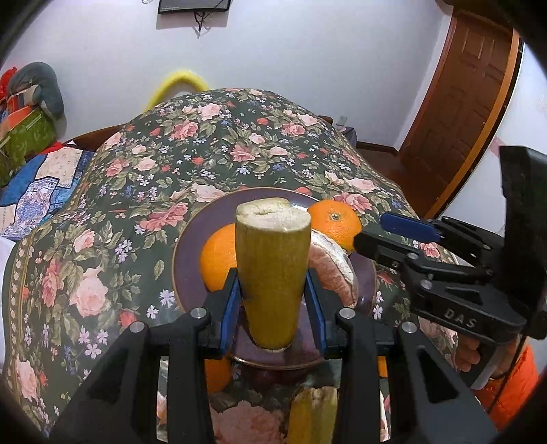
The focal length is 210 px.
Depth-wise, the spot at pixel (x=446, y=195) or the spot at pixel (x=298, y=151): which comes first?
spot at pixel (x=298, y=151)
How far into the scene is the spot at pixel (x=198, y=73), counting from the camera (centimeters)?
98.6
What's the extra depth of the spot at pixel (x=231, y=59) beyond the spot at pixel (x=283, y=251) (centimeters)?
90.3
